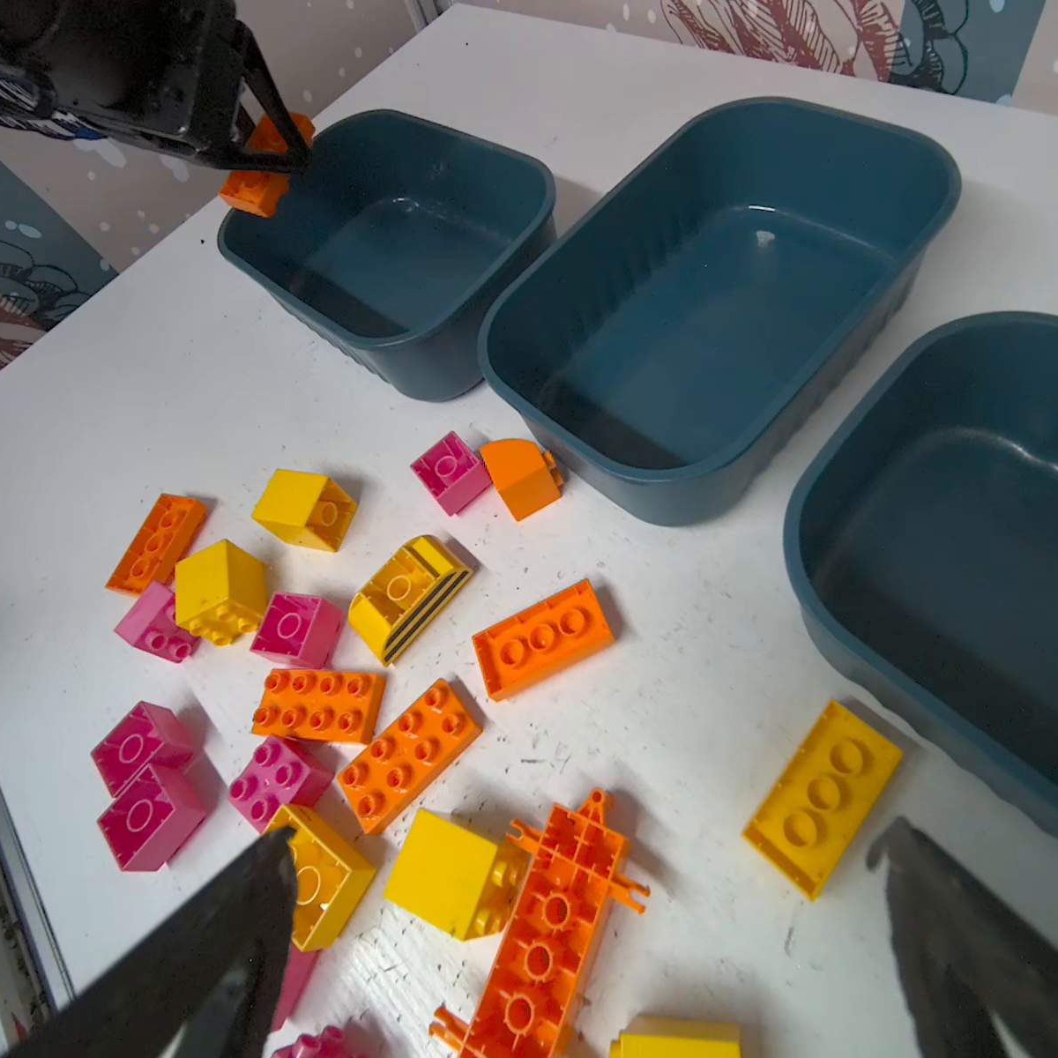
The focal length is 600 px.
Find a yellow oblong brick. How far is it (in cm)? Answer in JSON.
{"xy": [823, 796], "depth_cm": 23.2}
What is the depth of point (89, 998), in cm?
6.2
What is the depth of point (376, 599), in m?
0.31
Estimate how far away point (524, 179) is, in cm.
38.7
